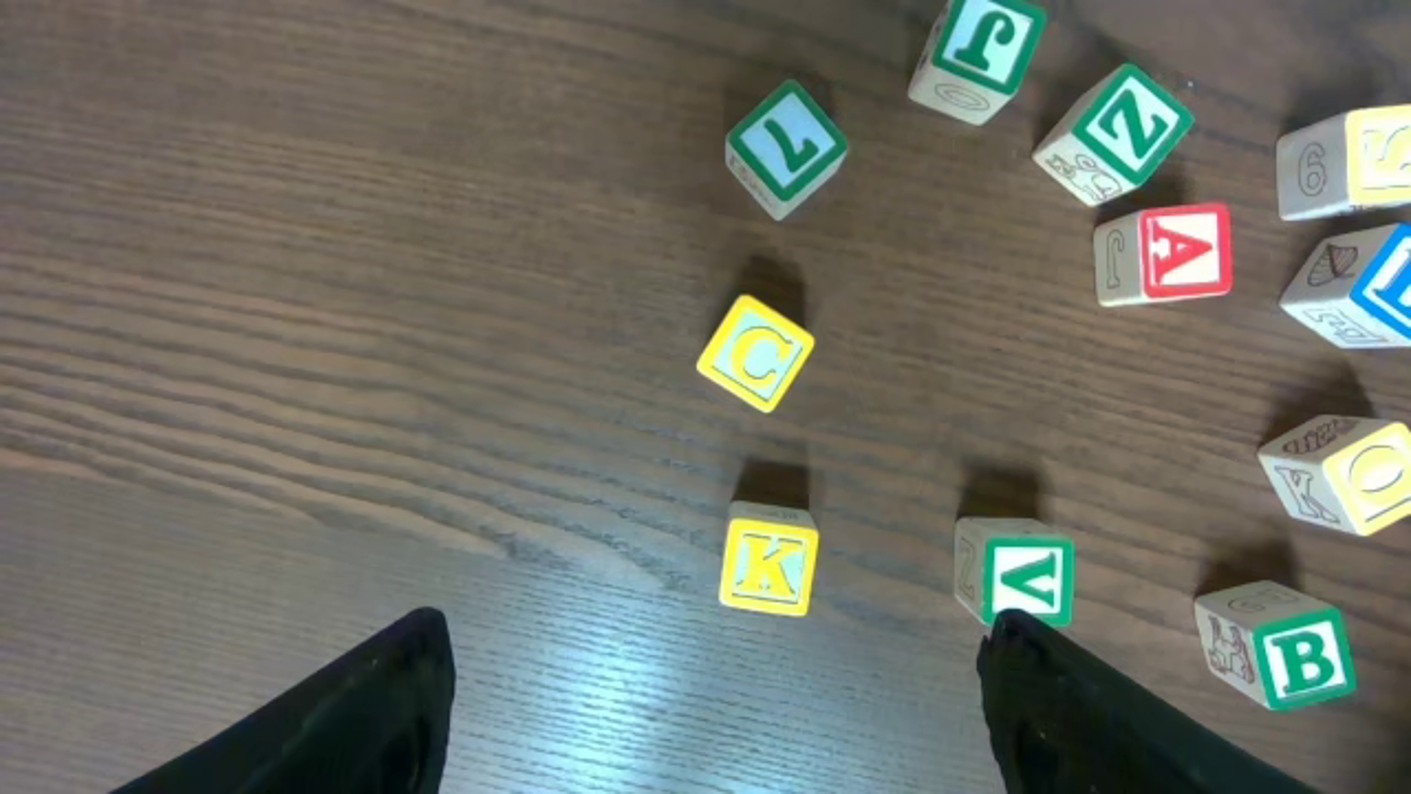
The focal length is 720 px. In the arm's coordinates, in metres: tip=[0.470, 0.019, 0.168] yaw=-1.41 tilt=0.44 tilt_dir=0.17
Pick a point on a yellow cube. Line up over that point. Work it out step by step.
Yellow cube: at (761, 345)
Where the gripper would land: (710, 481)
Error right in the image ≈ 0.017 m
Error up in the image ≈ 0.049 m
Image right, in the arm's axes = (cos(yaw), sin(yaw)) = (cos(-1.41), sin(-1.41)) = (0.160, -0.987)
Image up, in the arm's axes = (-sin(yaw), cos(yaw)) = (0.987, 0.160)
Move = error right × image right + error up × image up = 0.017 × (0.160, -0.987) + 0.049 × (0.987, 0.160) = (0.051, -0.009) m
New position = tip + move = (0.470, 0.019) + (0.051, -0.009) = (0.521, 0.010) m
Length of the move = √(0.051² + (-0.009)²) = 0.052 m
Lined up before the move (within 0.02 m)? 0.052 ≥ 0.02, so no
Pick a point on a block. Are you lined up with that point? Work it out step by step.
Block: at (1275, 647)
Where the gripper would land: (710, 481)
Error right in the image ≈ 0.189 m
Error up in the image ≈ -0.051 m
Image right, in the arm's axes = (cos(yaw), sin(yaw)) = (cos(-1.41), sin(-1.41)) = (0.160, -0.987)
Image up, in the arm's axes = (-sin(yaw), cos(yaw)) = (0.987, 0.160)
Move = error right × image right + error up × image up = 0.189 × (0.160, -0.987) + (-0.051) × (0.987, 0.160) = (-0.020, -0.195) m
New position = tip + move = (0.470, 0.019) + (-0.020, -0.195) = (0.450, -0.176) m
Length of the move = √((-0.020)² + (-0.195)²) = 0.196 m
Lined up (within 0.02 m)? 0.196 ≥ 0.02, so no
